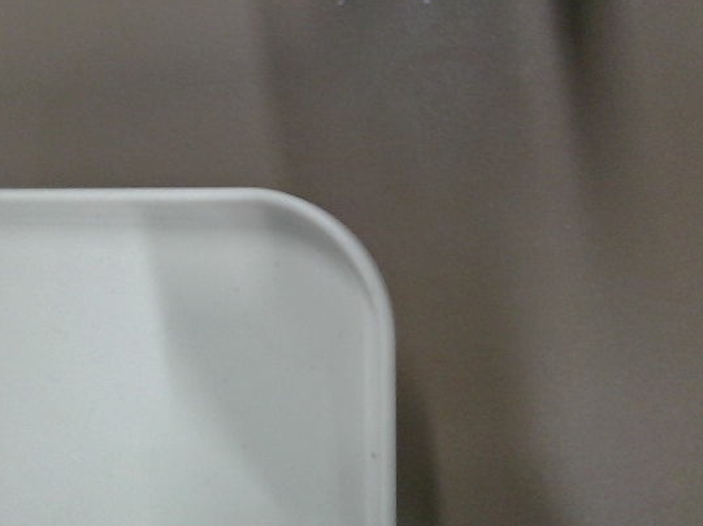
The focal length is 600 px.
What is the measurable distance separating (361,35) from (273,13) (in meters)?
0.04

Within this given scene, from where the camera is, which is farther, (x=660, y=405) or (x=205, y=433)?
(x=660, y=405)

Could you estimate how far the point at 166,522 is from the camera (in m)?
0.21

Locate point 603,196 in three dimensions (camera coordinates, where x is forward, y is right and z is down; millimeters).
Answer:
(250, 104, -27)

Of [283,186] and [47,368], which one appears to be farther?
[283,186]

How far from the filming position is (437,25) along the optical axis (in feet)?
0.84

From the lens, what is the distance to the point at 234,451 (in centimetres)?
20.6

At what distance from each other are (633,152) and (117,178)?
23.4 centimetres

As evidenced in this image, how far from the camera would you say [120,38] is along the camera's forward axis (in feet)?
0.93

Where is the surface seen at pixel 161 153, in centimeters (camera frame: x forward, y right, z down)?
(28.6, -9.1, -5.3)

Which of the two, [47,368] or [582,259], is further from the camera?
[582,259]

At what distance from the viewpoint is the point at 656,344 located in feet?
0.82

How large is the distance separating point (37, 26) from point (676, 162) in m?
0.30

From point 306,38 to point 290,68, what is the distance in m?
0.01

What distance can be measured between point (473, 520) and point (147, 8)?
0.28 m

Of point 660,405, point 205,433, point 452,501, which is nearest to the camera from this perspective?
point 205,433

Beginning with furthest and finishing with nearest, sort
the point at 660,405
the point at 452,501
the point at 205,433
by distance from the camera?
the point at 452,501, the point at 660,405, the point at 205,433

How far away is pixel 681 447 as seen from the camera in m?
0.25

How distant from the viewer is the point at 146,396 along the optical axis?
0.691 ft

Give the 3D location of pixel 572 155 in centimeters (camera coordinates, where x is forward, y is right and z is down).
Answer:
(25.1, 9.2, -4.5)

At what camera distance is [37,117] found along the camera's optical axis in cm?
29.7

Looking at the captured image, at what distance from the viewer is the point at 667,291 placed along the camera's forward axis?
0.815ft
